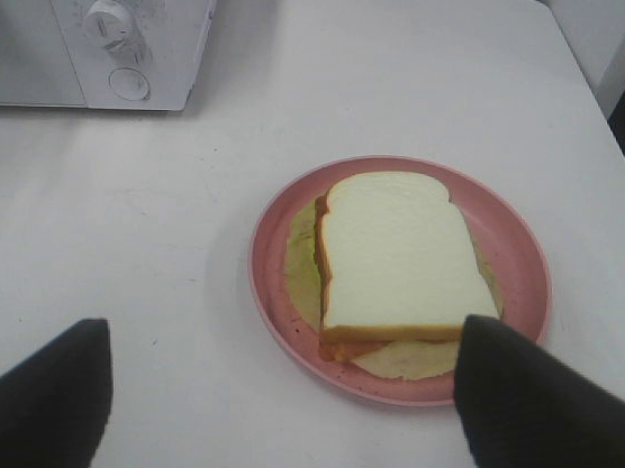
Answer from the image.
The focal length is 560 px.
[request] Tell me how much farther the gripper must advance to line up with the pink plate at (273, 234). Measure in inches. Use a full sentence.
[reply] Along the gripper's pointing direction, the pink plate at (273, 234) lies ahead of the fingertips by 11.7in.
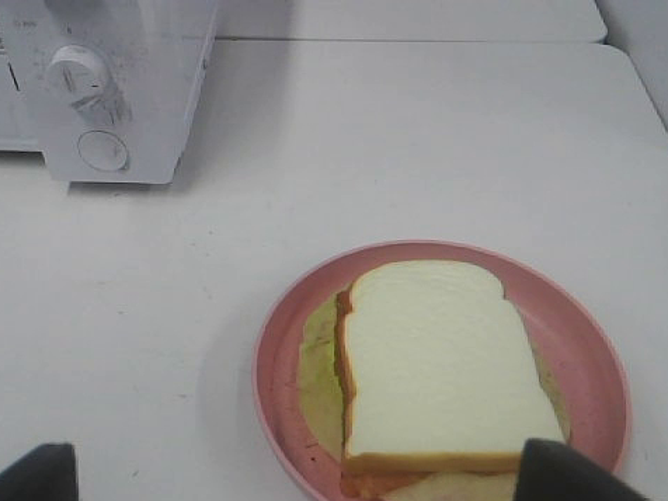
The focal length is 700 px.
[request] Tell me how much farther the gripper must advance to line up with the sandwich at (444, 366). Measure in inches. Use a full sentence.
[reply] Along the gripper's pointing direction, the sandwich at (444, 366) lies ahead of the fingertips by 9.3in.
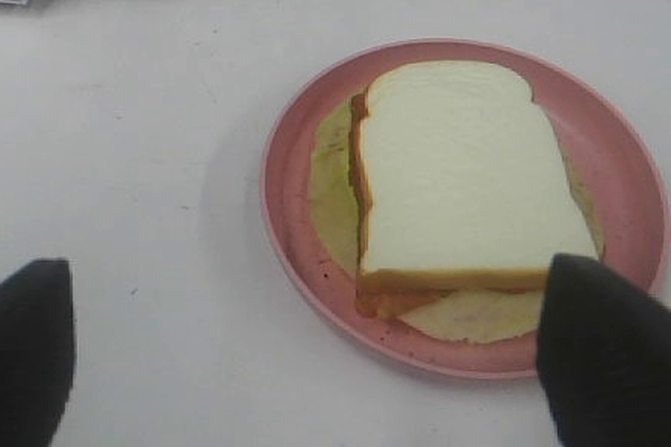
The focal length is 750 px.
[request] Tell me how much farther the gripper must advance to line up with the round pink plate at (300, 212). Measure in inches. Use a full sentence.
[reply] Along the gripper's pointing direction, the round pink plate at (300, 212) lies ahead of the fingertips by 10.4in.
